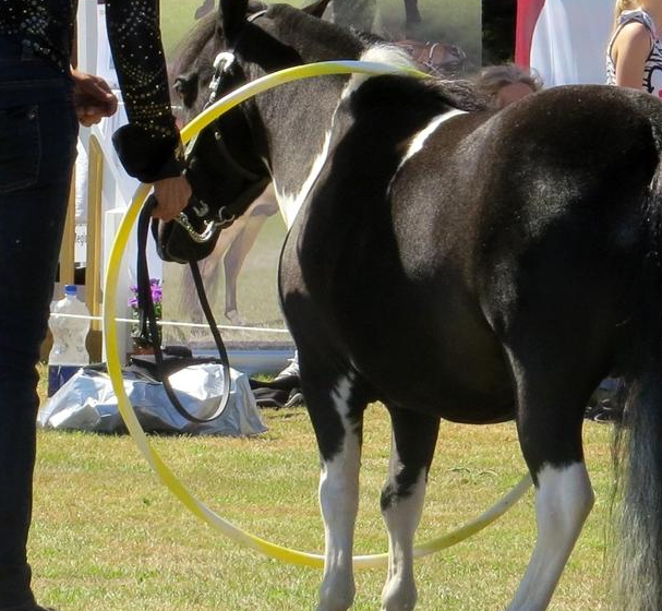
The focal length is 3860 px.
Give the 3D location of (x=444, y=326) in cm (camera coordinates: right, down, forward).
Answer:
(26, 5, 895)

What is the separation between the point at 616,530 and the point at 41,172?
1.80 metres

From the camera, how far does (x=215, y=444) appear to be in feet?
54.2

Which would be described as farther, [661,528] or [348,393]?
[348,393]

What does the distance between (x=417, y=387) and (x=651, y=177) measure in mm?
1141

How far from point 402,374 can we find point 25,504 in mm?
1012

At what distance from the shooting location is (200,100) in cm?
1076

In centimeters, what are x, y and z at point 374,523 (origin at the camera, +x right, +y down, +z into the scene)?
(15, 75, 1335)

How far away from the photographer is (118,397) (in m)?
10.7

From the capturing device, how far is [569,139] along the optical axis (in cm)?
850

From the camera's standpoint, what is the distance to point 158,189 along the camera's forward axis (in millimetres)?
9487

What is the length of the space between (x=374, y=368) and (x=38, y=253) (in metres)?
0.86

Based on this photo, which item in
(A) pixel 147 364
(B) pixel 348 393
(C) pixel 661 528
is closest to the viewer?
(C) pixel 661 528

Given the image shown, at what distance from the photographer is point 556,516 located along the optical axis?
8.44 metres

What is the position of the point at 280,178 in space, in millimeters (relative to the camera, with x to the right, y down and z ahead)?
(-136, -343, 10420)

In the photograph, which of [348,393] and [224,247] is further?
[224,247]

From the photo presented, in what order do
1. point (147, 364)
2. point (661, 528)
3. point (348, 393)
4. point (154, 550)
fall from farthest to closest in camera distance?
1. point (147, 364)
2. point (154, 550)
3. point (348, 393)
4. point (661, 528)

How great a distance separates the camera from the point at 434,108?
9700mm

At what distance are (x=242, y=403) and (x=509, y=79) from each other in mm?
1934

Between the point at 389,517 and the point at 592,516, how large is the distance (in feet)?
11.2

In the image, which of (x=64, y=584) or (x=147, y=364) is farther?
(x=147, y=364)

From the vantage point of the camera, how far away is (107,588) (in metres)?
10.8

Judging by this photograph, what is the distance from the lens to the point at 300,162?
33.6ft
